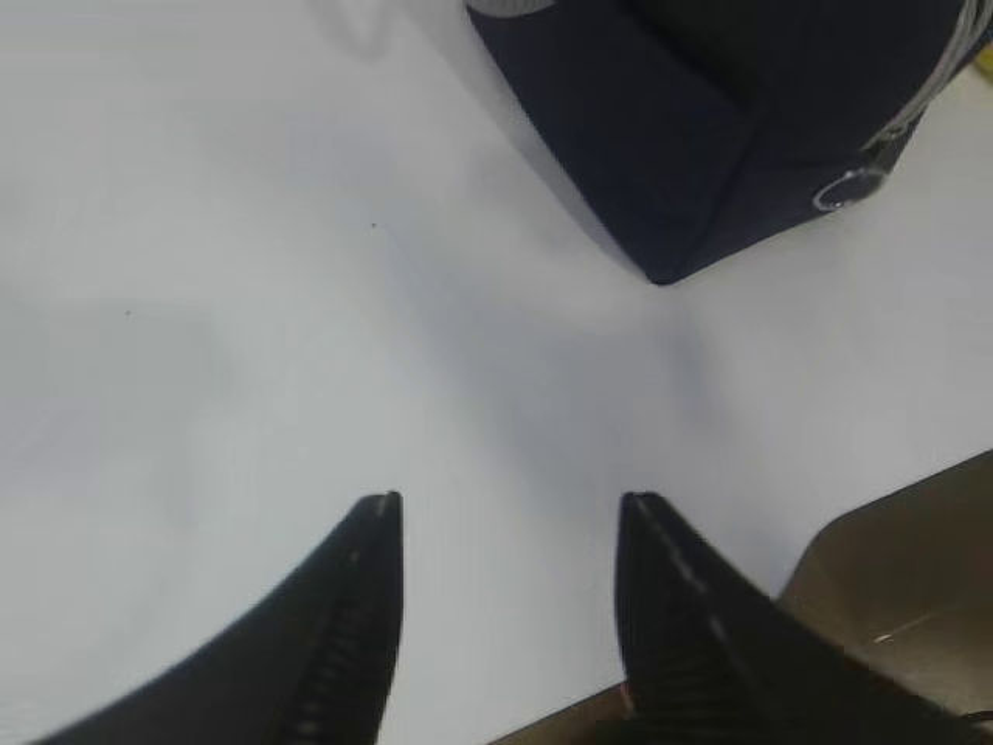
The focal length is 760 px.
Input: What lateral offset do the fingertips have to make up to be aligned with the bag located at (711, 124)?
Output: Looks like 79 mm to the right.
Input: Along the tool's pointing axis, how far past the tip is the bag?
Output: 208 mm along the approach axis.
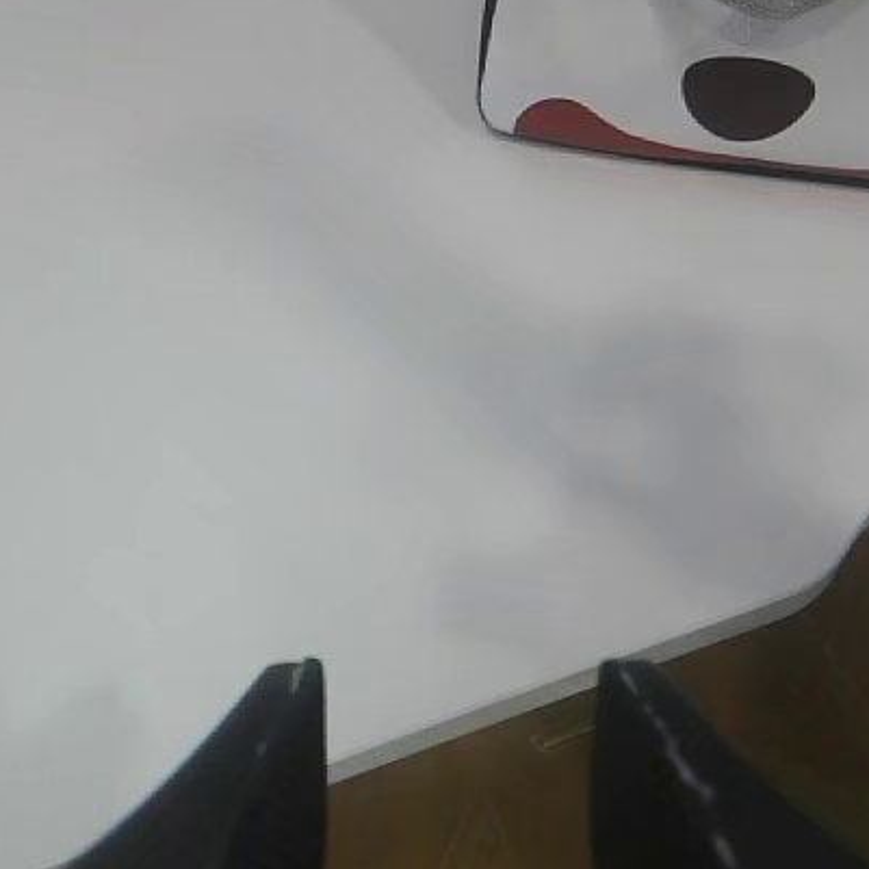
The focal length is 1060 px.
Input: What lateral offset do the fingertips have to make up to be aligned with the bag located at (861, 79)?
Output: Looks like 165 mm to the right.
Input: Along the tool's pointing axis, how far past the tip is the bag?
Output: 363 mm along the approach axis.
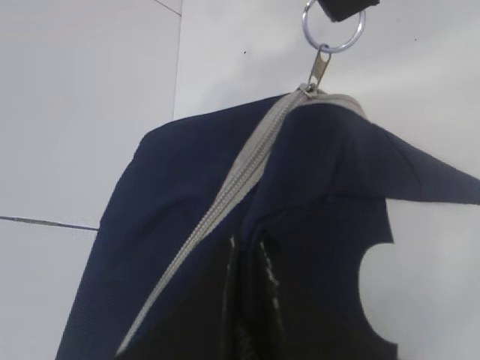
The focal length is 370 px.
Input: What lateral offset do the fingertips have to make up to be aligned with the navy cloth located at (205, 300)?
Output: Looks like 10 mm to the left.
